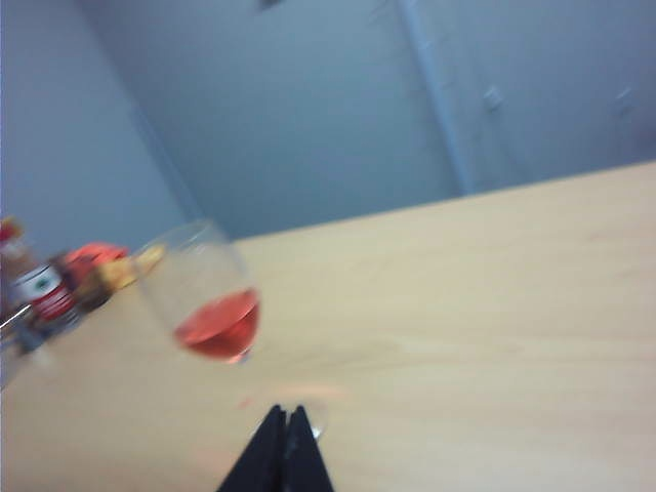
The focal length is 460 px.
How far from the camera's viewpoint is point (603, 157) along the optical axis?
5.252 feet

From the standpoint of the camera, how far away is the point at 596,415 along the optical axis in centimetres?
30.9

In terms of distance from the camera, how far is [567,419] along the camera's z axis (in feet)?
1.032

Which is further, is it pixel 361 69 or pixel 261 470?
pixel 361 69

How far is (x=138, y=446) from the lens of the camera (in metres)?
0.482

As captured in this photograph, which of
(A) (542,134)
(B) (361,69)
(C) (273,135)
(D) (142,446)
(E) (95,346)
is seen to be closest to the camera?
(D) (142,446)

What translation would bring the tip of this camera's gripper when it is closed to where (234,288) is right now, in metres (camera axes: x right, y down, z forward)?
(-0.066, -0.004, 0.253)

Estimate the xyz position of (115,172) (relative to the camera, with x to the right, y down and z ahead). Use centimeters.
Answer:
(-102.9, -33.8, 220.5)

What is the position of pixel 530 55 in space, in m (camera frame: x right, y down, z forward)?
(0.654, -0.628, 1.559)

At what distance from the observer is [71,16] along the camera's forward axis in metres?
2.118

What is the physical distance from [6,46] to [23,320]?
4.971 ft

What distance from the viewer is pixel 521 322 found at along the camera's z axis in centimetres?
42.0

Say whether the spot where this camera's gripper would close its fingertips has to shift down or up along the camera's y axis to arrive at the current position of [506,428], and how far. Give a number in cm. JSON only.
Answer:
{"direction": "down", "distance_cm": 9.1}

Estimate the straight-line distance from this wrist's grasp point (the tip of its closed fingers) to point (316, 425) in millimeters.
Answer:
331

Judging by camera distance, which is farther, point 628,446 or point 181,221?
point 181,221

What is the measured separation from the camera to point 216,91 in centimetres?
216.3

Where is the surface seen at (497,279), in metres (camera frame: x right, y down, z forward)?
(0.174, 0.037, 0.497)

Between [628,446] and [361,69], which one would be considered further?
[361,69]

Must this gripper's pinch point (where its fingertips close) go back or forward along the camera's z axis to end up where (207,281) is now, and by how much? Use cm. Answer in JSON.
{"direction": "forward", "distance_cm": 24.3}

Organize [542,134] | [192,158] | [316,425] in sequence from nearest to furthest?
[316,425] → [542,134] → [192,158]

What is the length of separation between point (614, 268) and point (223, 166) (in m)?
2.148

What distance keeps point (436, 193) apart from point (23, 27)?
1844 mm

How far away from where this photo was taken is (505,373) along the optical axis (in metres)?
0.372

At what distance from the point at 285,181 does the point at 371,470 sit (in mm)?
1986

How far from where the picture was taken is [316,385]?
455mm

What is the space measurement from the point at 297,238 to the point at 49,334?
52.9cm

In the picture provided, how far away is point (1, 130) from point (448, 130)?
1.724 metres
